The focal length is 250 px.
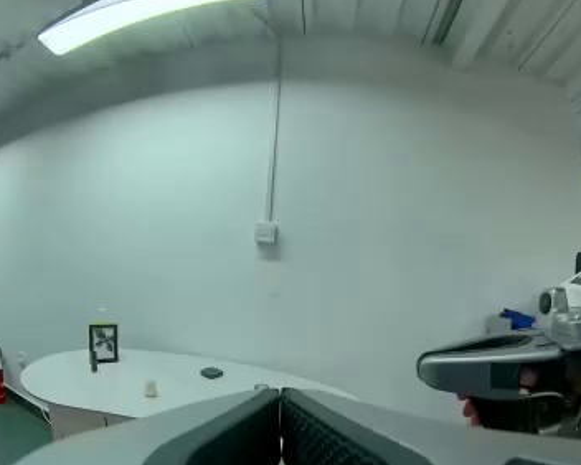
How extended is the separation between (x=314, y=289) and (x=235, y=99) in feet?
3.478

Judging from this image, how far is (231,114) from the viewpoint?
1246 mm

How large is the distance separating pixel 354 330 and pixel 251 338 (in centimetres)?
44.3

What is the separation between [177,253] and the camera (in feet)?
3.685

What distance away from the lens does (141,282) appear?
111.4cm

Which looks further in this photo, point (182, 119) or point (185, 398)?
point (182, 119)

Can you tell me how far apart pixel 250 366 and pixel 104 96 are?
1971 mm

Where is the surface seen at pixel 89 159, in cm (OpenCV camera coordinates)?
(-125.8, -50.7, 131.9)

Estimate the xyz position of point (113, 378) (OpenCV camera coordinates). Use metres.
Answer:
(-0.610, 0.483, 0.646)

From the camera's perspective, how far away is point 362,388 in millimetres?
916

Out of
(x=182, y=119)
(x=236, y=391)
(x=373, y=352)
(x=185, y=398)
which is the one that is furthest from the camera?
(x=182, y=119)

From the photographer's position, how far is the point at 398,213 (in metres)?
1.058

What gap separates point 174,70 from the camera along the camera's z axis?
1375 millimetres

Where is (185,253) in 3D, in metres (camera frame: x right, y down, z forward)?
(-0.495, 0.090, 1.119)

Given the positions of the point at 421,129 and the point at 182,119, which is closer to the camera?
the point at 421,129

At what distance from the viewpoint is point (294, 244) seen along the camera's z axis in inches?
42.33

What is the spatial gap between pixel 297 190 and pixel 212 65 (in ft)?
3.222

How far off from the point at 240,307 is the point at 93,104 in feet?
5.803

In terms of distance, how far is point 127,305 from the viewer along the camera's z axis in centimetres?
109.7

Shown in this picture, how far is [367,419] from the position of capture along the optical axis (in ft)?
0.225

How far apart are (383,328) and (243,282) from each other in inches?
25.11

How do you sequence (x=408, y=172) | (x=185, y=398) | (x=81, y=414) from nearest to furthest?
(x=81, y=414) < (x=185, y=398) < (x=408, y=172)
